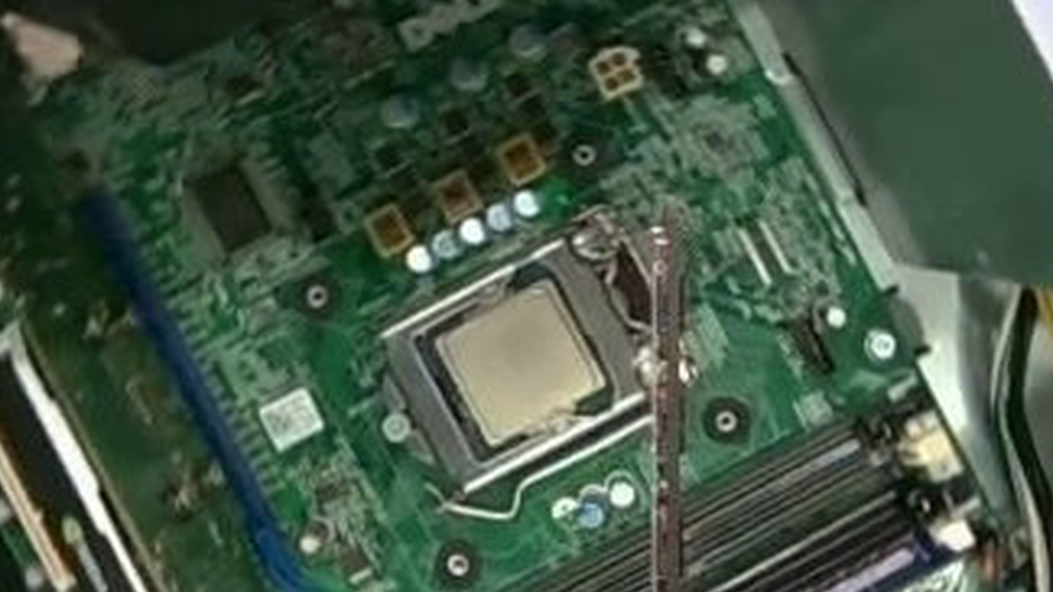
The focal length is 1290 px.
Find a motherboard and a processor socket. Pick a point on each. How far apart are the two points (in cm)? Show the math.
Motherboard: pixel (225, 365), depth ~ 31.9 cm
Processor socket: pixel (515, 375), depth ~ 31.6 cm
Gap across the image ~ 7.2 cm
Depth gap = 31.9 - 31.6 = 0.3 cm
Straight-line distance = sqrt(gap across the image**2 + depth gap**2) = sqrt(7.2**2 + 0.3**2) = 7.2 cm
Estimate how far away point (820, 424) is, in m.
0.324
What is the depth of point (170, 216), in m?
0.319
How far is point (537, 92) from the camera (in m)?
0.323
